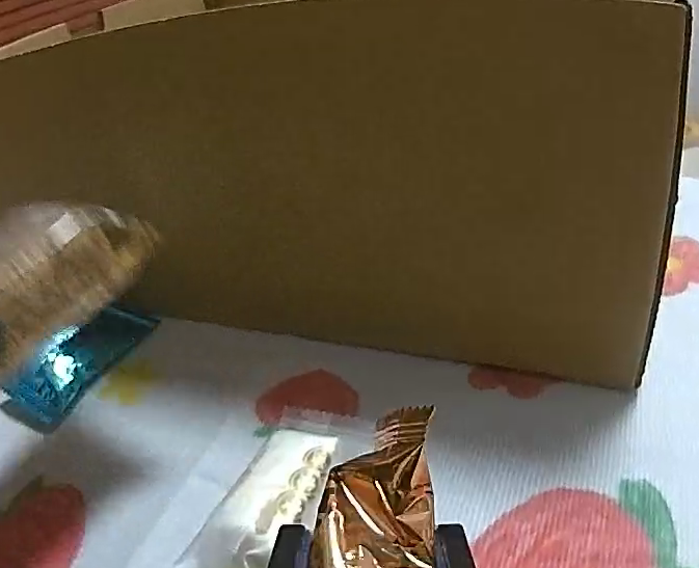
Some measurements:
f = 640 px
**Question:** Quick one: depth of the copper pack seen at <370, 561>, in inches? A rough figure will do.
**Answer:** Somewhere near 4 inches.

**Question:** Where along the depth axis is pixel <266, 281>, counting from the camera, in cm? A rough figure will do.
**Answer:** Close to 23 centimetres.

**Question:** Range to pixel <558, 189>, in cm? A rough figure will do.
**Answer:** 17 centimetres, roughly.

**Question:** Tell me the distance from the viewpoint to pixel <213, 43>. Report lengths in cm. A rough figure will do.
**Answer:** About 18 centimetres from the camera.

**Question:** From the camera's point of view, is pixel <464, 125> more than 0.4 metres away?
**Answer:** no

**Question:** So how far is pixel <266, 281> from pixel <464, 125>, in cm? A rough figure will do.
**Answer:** Approximately 10 centimetres.

